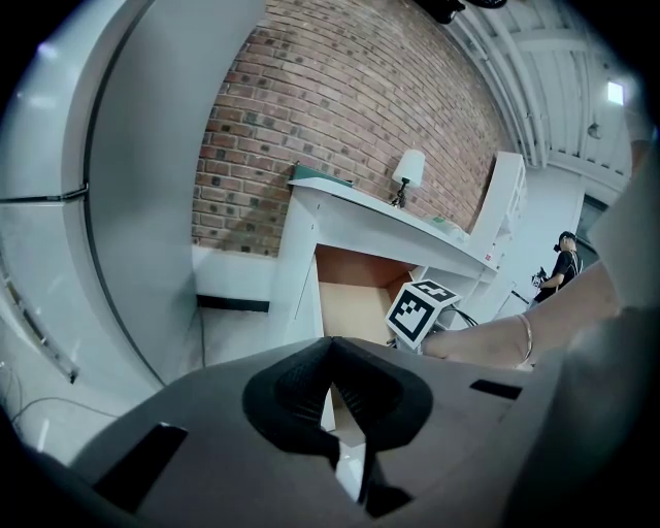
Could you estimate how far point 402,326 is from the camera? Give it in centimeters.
16.9cm

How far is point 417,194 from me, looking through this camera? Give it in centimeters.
97.4cm

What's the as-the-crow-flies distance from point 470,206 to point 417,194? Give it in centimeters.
92.6cm

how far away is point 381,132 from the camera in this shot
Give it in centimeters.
69.2cm

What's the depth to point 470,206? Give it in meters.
1.274m

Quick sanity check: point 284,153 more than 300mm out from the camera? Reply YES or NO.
YES

